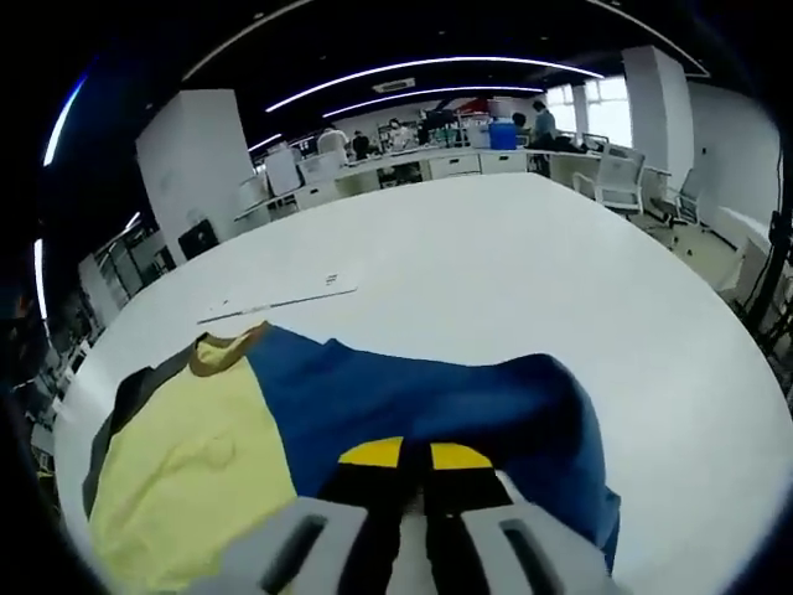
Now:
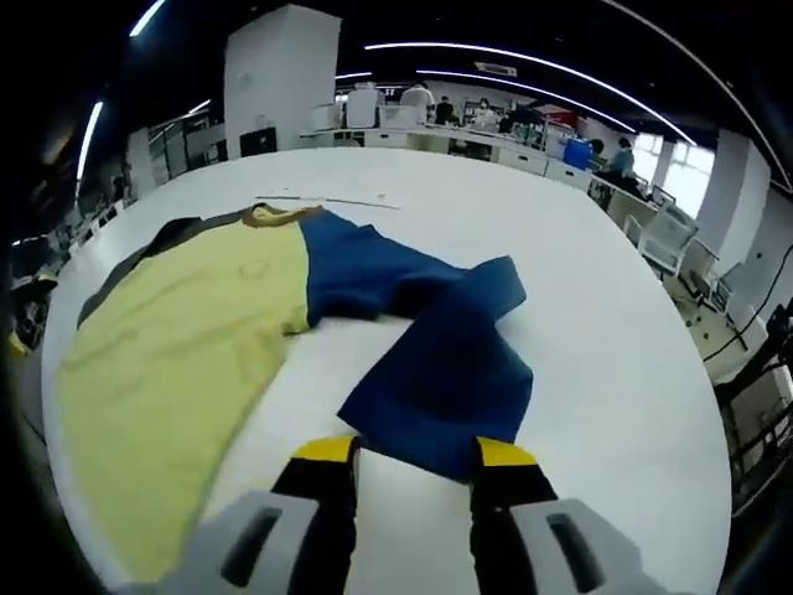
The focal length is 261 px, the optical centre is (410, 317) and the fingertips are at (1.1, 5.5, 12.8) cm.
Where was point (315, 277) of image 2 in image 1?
[293, 449]
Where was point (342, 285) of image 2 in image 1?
[335, 453]
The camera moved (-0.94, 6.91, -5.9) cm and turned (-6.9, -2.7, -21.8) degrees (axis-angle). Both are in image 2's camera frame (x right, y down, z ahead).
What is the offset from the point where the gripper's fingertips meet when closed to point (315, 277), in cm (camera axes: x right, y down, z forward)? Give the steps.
In image 1: (293, 449)
Lens distortion: too large to triangulate
Depth by eye ≈ 20.7 cm
Right of the camera ≈ -8.0 cm
Down from the camera ≈ -3.4 cm
From the fingertips = (right, down, depth) - fingertips = (-8.0, -3.4, 20.7) - (1.1, 5.5, 12.8) = (-9.1, -8.9, 7.9) cm
Between the fingers? no
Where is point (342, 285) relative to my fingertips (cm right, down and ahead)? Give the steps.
In image 1: (335, 453)
Lens distortion: too large to triangulate
Depth by eye ≈ 19.8 cm
Right of the camera ≈ -5.3 cm
Down from the camera ≈ -2.5 cm
From the fingertips = (right, down, depth) - fingertips = (-5.3, -2.5, 19.8) - (1.1, 5.5, 12.8) = (-6.4, -8.0, 7.0) cm
Between the fingers? no
